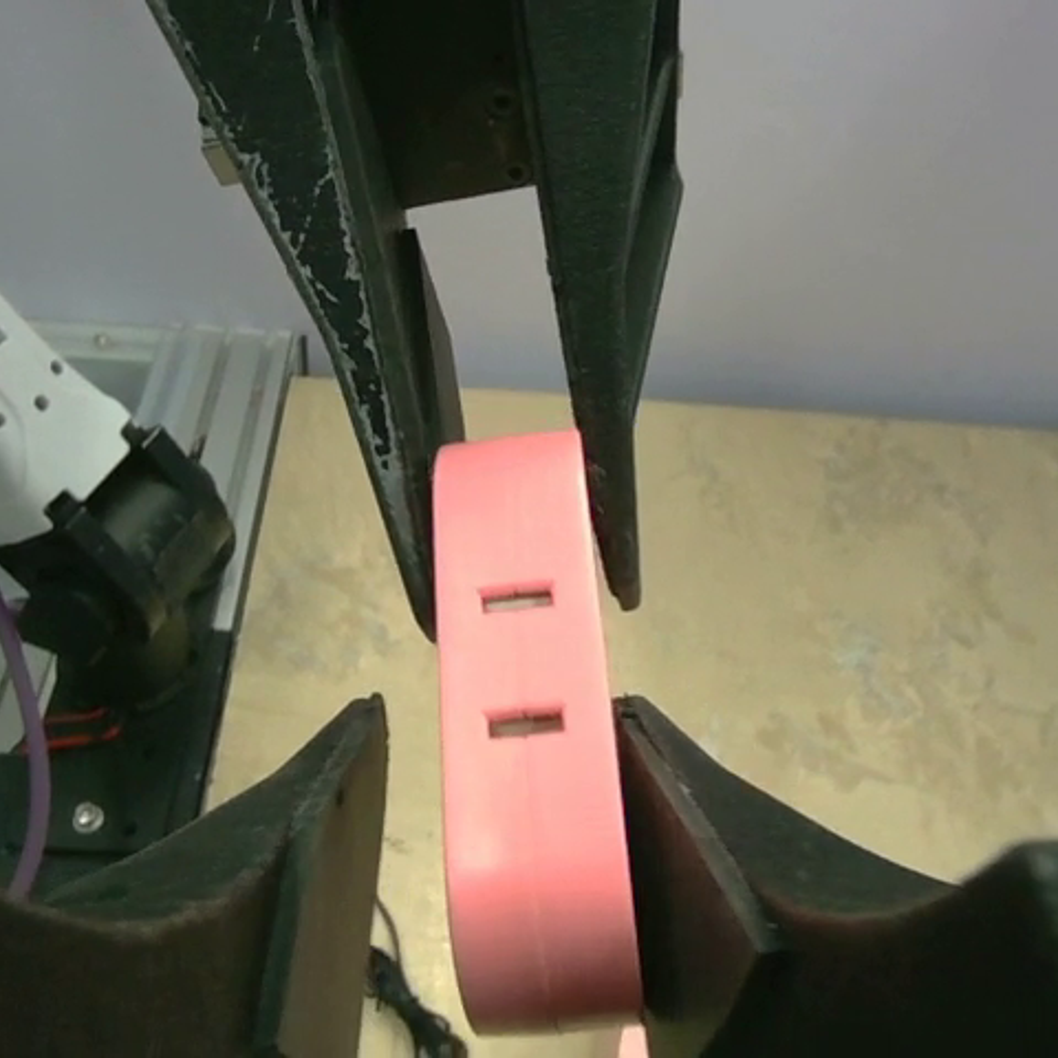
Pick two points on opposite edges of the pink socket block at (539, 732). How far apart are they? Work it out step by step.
Real span ≈ 1.6 cm
Edges: (442, 743), (613, 725)
Span in pixels = √((613 − 442)² + (743 − 725)²) = 172 px
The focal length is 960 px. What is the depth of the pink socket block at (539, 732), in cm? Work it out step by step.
Depth = focal length × real span ÷ span in pixels = 960 × 1.6 ÷ 172 = 8.9 cm
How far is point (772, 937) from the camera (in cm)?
5.8
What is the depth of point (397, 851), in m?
0.458
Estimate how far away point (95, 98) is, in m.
0.572
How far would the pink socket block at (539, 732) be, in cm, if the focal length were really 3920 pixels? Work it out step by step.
Depth = focal length × real span ÷ span in pixels = 3920 × 1.6 ÷ 172 = 36.5 cm
